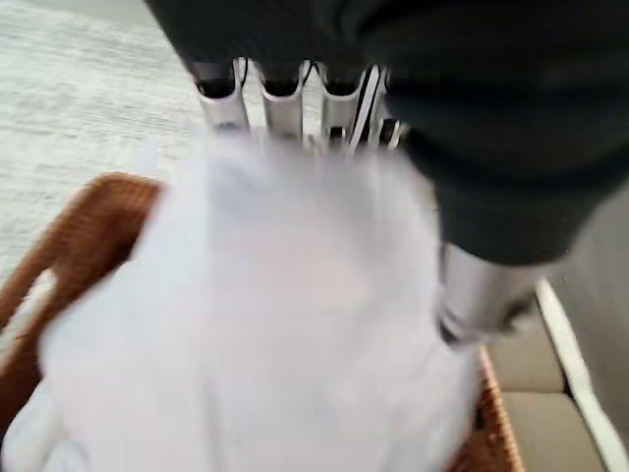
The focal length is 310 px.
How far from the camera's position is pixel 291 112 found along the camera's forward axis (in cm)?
14.1

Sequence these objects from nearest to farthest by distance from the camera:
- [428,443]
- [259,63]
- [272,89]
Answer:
[259,63] < [272,89] < [428,443]

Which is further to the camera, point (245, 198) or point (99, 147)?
point (99, 147)

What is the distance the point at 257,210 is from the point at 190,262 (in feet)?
0.177

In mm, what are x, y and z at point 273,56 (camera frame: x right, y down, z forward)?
(-10, -43, 67)

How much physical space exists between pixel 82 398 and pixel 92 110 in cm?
82.7

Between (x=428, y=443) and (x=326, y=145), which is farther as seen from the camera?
(x=428, y=443)

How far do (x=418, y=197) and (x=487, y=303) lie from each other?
99 millimetres

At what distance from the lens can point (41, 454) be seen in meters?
0.168

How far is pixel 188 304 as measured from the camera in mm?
172

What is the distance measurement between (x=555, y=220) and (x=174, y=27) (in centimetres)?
8.4

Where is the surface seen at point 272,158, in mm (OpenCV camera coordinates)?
(-22, -43, 141)

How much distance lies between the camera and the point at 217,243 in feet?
0.500

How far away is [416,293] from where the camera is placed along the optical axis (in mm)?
166

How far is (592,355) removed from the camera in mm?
306

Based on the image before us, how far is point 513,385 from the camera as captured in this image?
30.6 cm

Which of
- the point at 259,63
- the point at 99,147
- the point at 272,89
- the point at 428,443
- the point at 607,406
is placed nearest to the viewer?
the point at 259,63

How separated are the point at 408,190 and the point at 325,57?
124mm

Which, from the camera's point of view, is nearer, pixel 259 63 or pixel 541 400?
pixel 259 63

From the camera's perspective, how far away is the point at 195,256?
0.543 ft

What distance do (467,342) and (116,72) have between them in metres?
1.019

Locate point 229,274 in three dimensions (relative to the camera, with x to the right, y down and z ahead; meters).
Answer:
(-0.045, 0.010, 0.150)

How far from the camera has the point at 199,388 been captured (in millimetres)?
181
